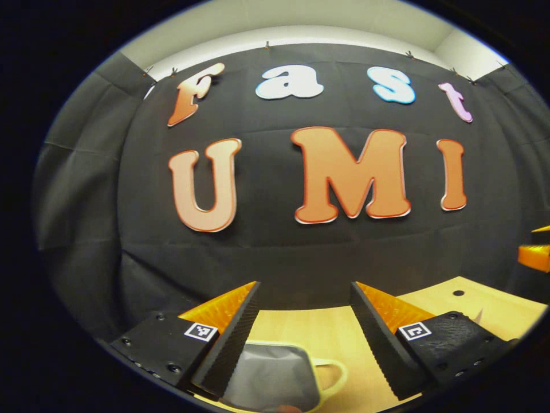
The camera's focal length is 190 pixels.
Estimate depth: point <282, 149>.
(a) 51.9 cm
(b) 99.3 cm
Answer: a
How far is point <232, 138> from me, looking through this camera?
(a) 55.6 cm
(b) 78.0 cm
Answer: a
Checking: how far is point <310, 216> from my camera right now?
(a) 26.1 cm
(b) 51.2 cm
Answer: b
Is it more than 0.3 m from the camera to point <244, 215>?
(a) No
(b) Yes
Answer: b
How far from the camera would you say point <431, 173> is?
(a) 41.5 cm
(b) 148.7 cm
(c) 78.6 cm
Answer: a
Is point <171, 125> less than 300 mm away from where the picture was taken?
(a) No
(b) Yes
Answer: a
